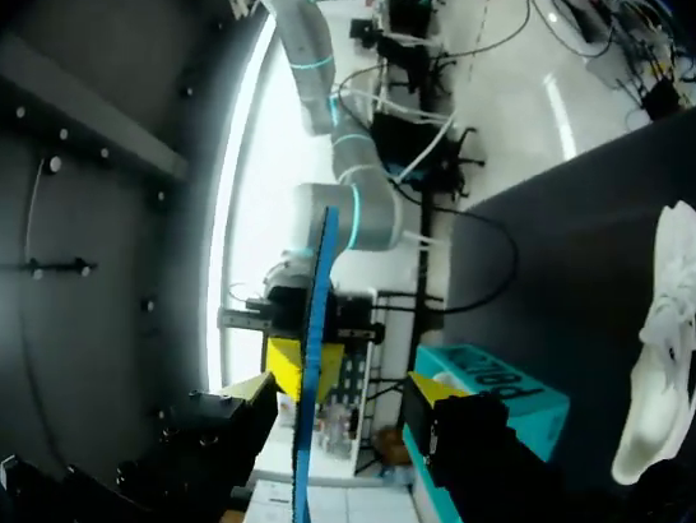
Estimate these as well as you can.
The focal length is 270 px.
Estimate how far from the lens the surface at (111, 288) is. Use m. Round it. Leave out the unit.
1.9
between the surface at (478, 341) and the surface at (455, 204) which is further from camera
surface at (455, 204)
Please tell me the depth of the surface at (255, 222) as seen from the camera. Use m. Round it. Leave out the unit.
3.2
